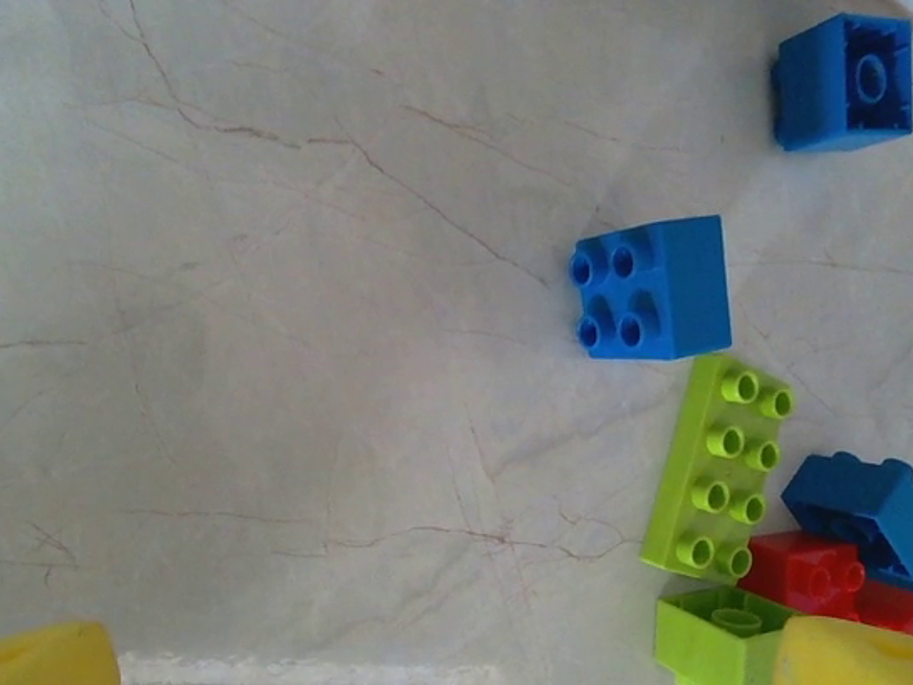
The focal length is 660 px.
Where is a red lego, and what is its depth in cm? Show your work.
Pixel: (804, 571)
Edges: (753, 560), (862, 587)
Apparent size = √((862 − 753)² + (587 − 560)²) = 112 px
True size ≈ 3.4 cm
Depth = focal length × true size / apparent size = 660 × 3.4 / 112 = 20.0 cm
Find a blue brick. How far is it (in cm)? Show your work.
Pixel: (652, 284)
Edges: (581, 300), (726, 283)
Apparent size = √((726 − 581)² + (300 − 283)²) = 146 px
True size ≈ 3.5 cm
Depth = focal length × true size / apparent size = 660 × 3.5 / 146 = 15.8 cm
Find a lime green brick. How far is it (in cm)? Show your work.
Pixel: (725, 449)
Edges: (690, 575), (749, 366)
Apparent size = √((749 − 690)² + (575 − 366)²) = 217 px
True size ≈ 6.1 cm
Depth = focal length × true size / apparent size = 660 × 6.1 / 217 = 18.6 cm
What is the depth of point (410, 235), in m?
0.154
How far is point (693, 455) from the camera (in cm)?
18.5
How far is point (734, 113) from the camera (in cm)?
19.4
